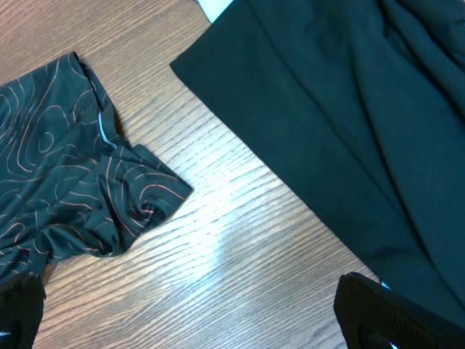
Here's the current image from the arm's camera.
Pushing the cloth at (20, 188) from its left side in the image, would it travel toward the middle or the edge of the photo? The middle
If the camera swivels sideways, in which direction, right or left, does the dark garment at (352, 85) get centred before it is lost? Right
